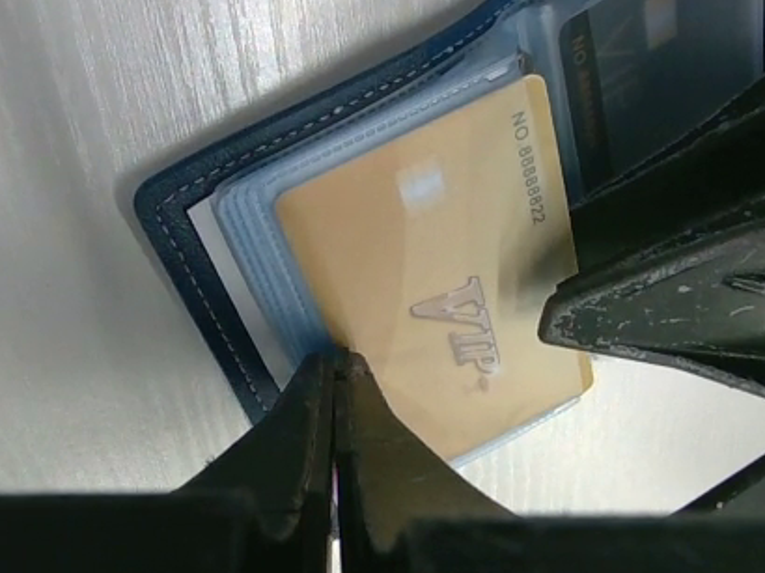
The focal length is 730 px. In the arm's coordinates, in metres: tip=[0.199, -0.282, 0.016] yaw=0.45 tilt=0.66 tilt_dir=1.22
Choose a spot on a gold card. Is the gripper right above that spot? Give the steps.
Gold card: pixel (430, 243)
Spot straight below the gripper: (320, 356)
Gap right in the picture ~ 0.018 m
Gap up in the picture ~ 0.027 m
Picture right, in the arm's axes = (cos(yaw), sin(yaw)) = (cos(0.45), sin(0.45)) = (0.900, 0.435)
Picture up, in the arm's axes = (-sin(yaw), cos(yaw)) = (-0.435, 0.900)
Move = gap right * picture right + gap up * picture up = 0.018 * (0.900, 0.435) + 0.027 * (-0.435, 0.900) = (0.004, 0.032) m
New position = tip + move = (0.199, -0.282) + (0.004, 0.032) = (0.203, -0.250) m
Length of the move = sqrt(0.004**2 + 0.032**2) = 0.032 m
Lined up (within 0.02 m)? 0.032 >= 0.02, so no
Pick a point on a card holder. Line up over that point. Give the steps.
Card holder: pixel (174, 193)
Spot straight below the gripper: (320, 356)
Gap right in the picture ~ -0.028 m
Gap up in the picture ~ 0.041 m
Picture right, in the arm's axes = (cos(yaw), sin(yaw)) = (cos(0.45), sin(0.45)) = (0.900, 0.435)
Picture up, in the arm's axes = (-sin(yaw), cos(yaw)) = (-0.435, 0.900)
Move = gap right * picture right + gap up * picture up = -0.028 * (0.900, 0.435) + 0.041 * (-0.435, 0.900) = (-0.043, 0.025) m
New position = tip + move = (0.199, -0.282) + (-0.043, 0.025) = (0.156, -0.257) m
Length of the move = sqrt((-0.043)**2 + 0.025**2) = 0.050 m
Already lined up (within 0.02 m)? 0.050 >= 0.02, so no
